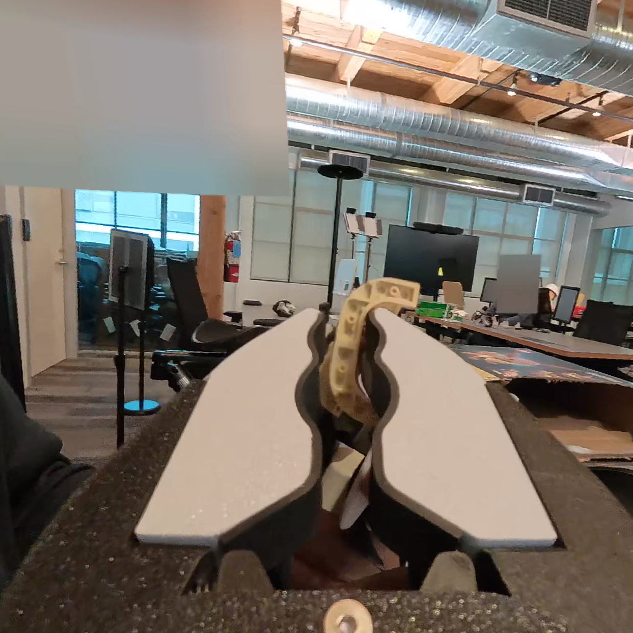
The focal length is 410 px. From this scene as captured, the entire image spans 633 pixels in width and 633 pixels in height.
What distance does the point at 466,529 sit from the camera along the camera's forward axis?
0.199 feet

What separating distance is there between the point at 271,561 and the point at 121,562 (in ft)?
0.080

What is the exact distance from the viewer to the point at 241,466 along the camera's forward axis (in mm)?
74

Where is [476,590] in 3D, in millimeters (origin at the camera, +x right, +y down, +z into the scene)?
(24, 41, 56)

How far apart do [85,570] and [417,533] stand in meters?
0.050

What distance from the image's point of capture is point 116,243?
6.073 ft

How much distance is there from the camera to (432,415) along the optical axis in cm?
8.3

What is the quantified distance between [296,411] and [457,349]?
668 millimetres

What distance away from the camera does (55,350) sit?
12.651ft

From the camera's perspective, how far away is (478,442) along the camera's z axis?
7.6 centimetres

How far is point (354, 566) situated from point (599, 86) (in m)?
4.095

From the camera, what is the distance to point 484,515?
2.47 inches

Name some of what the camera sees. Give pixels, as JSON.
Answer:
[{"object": "big black screen", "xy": [429, 257]}]

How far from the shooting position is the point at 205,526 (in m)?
0.064

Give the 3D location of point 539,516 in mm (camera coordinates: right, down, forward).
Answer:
(37, 33, 62)
